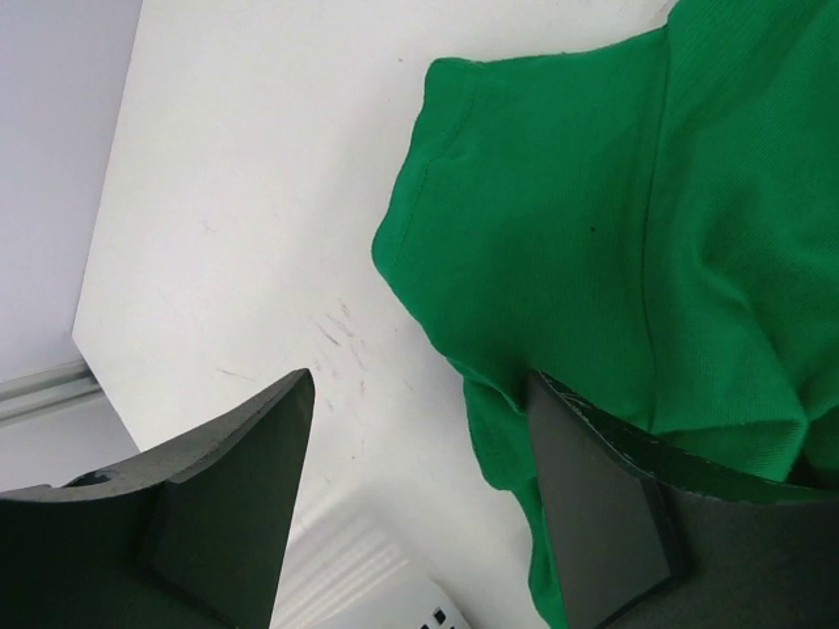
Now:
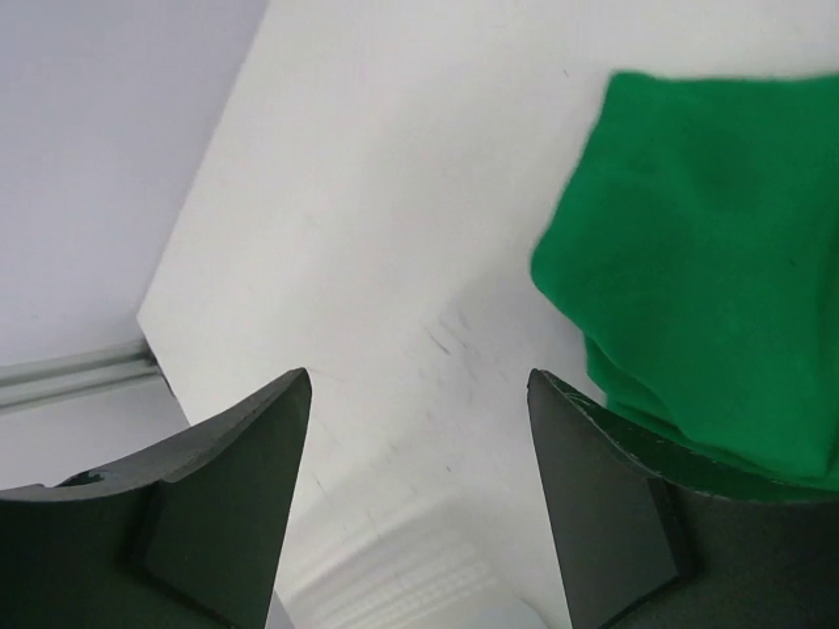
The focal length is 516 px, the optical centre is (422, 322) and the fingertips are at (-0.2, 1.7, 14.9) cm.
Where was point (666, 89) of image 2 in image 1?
[477, 72]
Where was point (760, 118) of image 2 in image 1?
[552, 95]
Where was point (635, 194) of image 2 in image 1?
[457, 178]
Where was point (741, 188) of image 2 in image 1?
[541, 163]
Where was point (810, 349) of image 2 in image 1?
[621, 310]
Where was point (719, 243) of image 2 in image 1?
[529, 218]
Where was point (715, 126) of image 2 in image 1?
[515, 106]
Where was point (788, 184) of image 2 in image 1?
[580, 155]
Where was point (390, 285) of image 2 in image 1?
[280, 282]
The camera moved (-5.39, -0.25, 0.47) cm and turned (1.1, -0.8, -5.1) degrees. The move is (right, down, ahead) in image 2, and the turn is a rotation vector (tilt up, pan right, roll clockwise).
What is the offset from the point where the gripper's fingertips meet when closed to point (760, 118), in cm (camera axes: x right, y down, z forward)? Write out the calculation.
Same point in image 1: (552, 95)
Lens distortion: small
Without the rotation = (552, 95) rotated by (-1.1, 0.8, 5.1) degrees = (578, 119)
Shift in x = 578 - 760 = -182 px
Pixels from centre = 578 - 422 = 156 px
Depth = (focal length · move right - pixels from centre · move ahead) / shift = (516 · (-5.39) - 156 · 0.47) / (-182) = (-2781.24 - 73.32) / (-182) = -2854.56 / (-182) = 15.7 cm
Right of the camera ≈ 10.5 cm
Down from the camera ≈ -6.3 cm
Offset = (right, down, depth) - fingertips = (10.5, -6.3, 15.7) - (-0.2, 1.7, 14.9) = (10.7, -8.0, 0.8) cm
Between the fingers? no
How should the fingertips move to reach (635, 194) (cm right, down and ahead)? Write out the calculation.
Same point in image 1: (457, 178)
Lens distortion: small
Without the rotation = (457, 178) rotated by (-1.1, 0.8, 5.1) degrees = (476, 192)
Shift in x = 476 - 635 = -159 px
Pixels from centre = 476 - 422 = 54 px
Depth = (focal length · move right - pixels from centre · move ahead) / shift = (516 · (-5.39) - 54 · 0.47) / (-159) = (-2781.24 - 25.38) / (-159) = -2806.62 / (-159) = 17.7 cm
Right of the camera = (x - centre x) · depth / focal length = (635 - 422) · 17.7 / 516 = 7.3 cm
Down from the camera = (y - centre y) · depth / focal length = (194 - 322) · 17.7 / 516 = -4.4 cm
Offset = (right, down, depth) - fingertips = (7.3, -4.4, 17.7) - (-0.2, 1.7, 14.9) = (7.5, -6.1, 2.8) cm
Between the fingers? no
